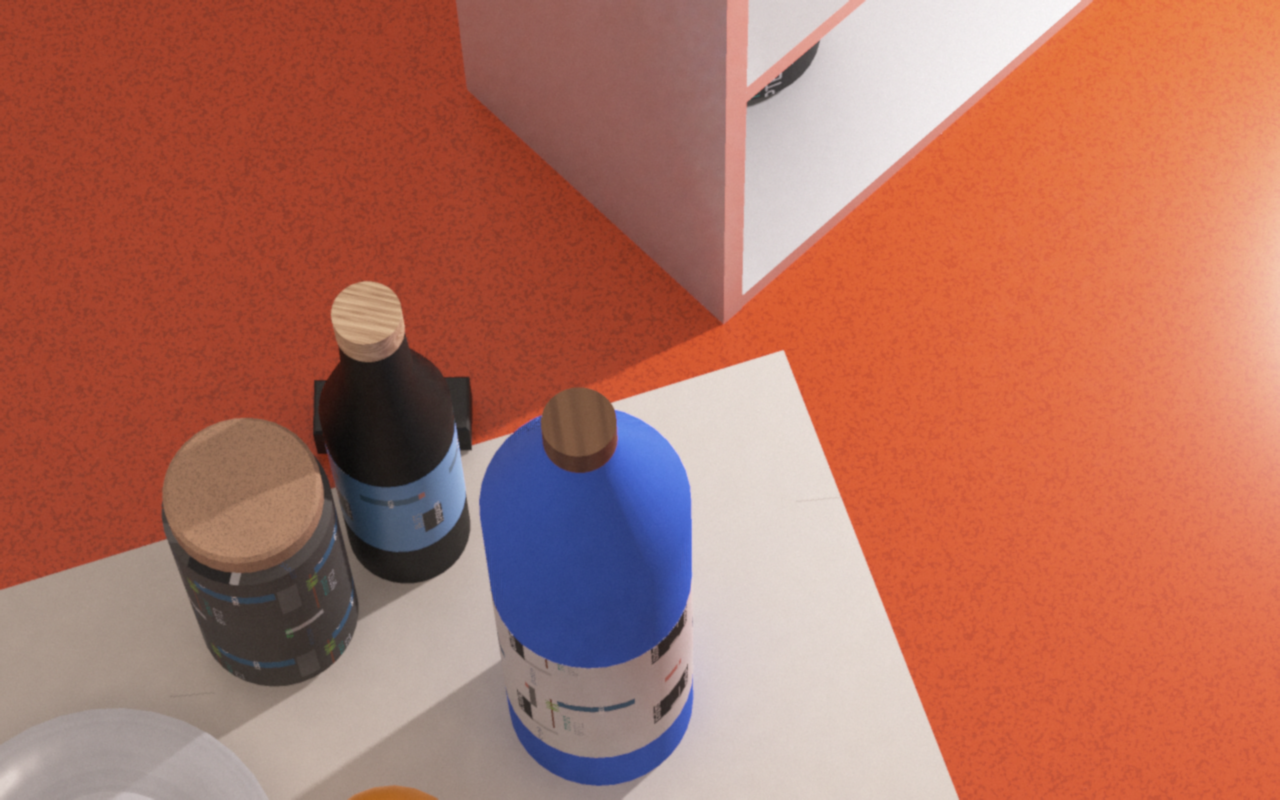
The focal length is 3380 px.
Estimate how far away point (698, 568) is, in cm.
163.6
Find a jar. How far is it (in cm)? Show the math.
Location: (260, 551)
Edges: (179, 572), (341, 531)
Size in the image = sqrt((341 - 179)^2 + (572 - 531)^2) = 167 px
Real size ≈ 7.5 cm
Depth = focal length * real size / size in the image = 3380 * 7.5 / 167 = 151.8 cm
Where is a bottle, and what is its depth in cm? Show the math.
Location: (392, 443)
Edges: (325, 443), (454, 421)
Size in the image = sqrt((454 - 325)^2 + (443 - 421)^2) = 131 px
Real size ≈ 5.8 cm
Depth = focal length * real size / size in the image = 3380 * 5.8 / 131 = 149.6 cm
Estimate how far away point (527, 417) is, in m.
1.673
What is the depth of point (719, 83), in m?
1.487
